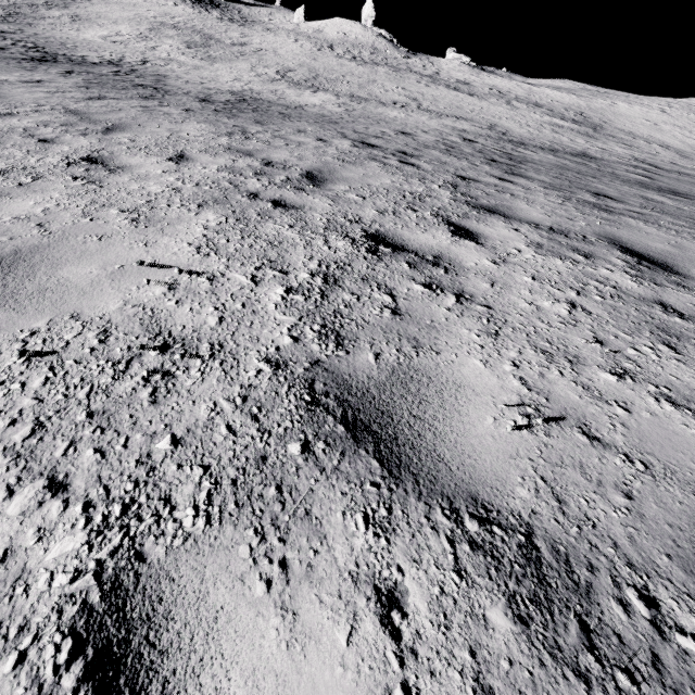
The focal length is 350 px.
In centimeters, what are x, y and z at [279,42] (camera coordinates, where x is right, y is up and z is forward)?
(-785, 3523, 4019)

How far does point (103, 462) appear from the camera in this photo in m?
1.30

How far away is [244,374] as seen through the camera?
1729 millimetres

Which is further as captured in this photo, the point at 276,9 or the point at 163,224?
the point at 276,9

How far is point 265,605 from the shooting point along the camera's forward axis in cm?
100

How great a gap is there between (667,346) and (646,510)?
4.98 feet

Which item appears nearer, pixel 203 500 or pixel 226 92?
pixel 203 500

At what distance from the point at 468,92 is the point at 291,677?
38220 mm

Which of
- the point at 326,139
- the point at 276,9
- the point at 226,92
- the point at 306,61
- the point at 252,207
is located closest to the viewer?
the point at 252,207

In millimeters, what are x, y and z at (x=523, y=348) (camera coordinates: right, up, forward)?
(1096, -3, 2158)

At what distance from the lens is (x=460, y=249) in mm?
3381

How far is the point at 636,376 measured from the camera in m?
2.04

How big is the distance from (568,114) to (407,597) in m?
38.0

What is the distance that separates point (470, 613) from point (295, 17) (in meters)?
83.0

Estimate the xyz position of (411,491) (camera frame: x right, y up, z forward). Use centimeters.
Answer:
(24, -55, 133)

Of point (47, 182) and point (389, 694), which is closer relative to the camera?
point (389, 694)

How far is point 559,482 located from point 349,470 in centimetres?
87

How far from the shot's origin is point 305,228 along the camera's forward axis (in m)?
3.36

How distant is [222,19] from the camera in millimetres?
50031

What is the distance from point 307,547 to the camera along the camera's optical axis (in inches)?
44.7

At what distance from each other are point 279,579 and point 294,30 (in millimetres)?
66636

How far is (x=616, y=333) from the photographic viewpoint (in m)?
2.40

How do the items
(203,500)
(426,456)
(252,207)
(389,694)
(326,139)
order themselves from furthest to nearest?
(326,139), (252,207), (426,456), (203,500), (389,694)
